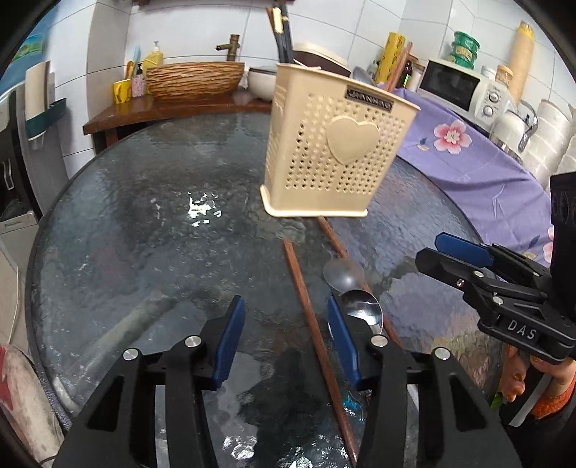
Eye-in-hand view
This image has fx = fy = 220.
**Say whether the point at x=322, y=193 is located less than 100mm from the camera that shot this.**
no

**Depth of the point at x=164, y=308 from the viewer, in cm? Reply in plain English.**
In this image, the depth of the point at x=164, y=308 is roughly 14.6cm.

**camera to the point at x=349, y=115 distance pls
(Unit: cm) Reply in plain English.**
The distance between the lens and the point at x=349, y=115 is 16.6cm.

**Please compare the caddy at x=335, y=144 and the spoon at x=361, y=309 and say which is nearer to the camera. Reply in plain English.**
Checking the caddy at x=335, y=144 against the spoon at x=361, y=309, the one with less depth is the spoon.

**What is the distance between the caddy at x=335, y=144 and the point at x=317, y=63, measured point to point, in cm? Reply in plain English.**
The direct distance between the caddy at x=335, y=144 and the point at x=317, y=63 works out to 87.0cm.

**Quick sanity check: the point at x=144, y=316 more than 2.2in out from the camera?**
yes

